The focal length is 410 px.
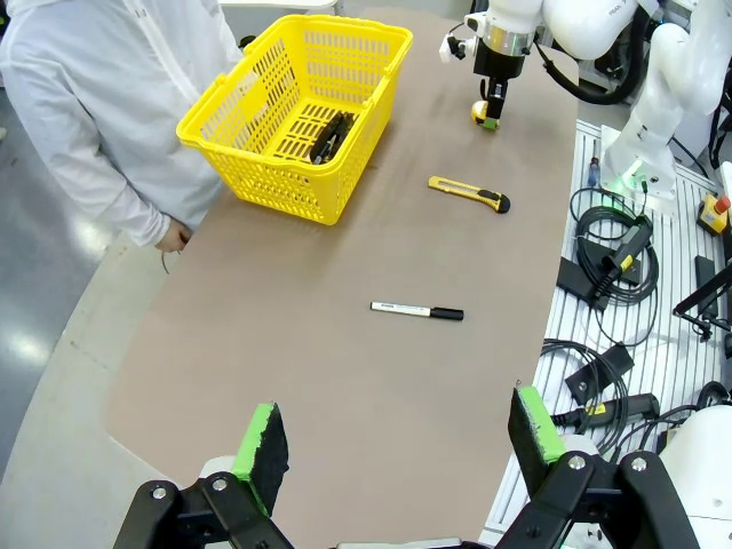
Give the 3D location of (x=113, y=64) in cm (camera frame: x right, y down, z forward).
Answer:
(-38.6, -33.2, 49.9)

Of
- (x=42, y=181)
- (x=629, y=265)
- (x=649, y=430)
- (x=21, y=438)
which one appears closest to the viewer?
(x=649, y=430)

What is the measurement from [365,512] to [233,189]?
0.528m

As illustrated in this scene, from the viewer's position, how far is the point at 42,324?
5.194 feet

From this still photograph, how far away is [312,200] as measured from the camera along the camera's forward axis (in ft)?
1.928

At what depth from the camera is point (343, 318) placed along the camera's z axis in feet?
1.970

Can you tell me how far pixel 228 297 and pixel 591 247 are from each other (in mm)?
712

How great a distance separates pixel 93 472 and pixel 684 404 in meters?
1.946

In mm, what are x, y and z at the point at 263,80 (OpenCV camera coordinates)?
(-174, -346, 656)

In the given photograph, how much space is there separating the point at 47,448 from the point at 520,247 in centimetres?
195.3

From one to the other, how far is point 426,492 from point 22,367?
2008mm

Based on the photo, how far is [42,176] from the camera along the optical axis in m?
2.010

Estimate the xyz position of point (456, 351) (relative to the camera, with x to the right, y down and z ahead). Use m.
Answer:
(0.133, 0.104, 0.572)

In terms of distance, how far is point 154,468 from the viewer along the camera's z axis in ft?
1.682

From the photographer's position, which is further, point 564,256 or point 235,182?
point 564,256

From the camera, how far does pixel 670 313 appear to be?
72.2 cm

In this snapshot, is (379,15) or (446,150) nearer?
(446,150)

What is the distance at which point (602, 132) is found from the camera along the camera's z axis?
92.0 cm

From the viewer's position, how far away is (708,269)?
0.747m

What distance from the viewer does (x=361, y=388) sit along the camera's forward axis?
0.556 metres

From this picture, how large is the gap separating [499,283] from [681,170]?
793 millimetres

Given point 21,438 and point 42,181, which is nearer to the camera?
point 21,438

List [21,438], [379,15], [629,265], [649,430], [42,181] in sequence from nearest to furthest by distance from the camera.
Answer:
[649,430] → [629,265] → [379,15] → [21,438] → [42,181]
